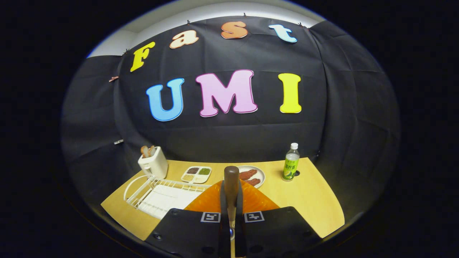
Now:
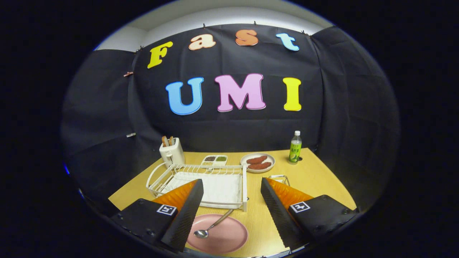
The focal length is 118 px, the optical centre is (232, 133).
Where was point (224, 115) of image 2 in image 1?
[208, 120]
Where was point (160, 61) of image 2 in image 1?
[142, 63]
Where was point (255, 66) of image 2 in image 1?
[244, 62]
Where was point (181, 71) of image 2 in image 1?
[161, 72]
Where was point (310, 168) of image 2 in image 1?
[306, 185]
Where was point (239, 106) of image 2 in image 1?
[225, 110]
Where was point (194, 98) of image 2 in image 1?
[175, 101]
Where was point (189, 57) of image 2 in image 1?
[170, 56]
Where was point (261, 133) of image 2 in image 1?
[253, 140]
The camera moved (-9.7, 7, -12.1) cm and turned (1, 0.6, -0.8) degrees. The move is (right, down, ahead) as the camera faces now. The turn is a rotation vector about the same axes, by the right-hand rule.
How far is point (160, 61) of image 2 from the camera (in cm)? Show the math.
In image 1: (142, 63)
Lens distortion: too large to triangulate
Estimated depth ≈ 69.0 cm
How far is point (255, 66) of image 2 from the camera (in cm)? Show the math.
In image 1: (244, 62)
Lens distortion: too large to triangulate
Estimated depth ≈ 70.6 cm
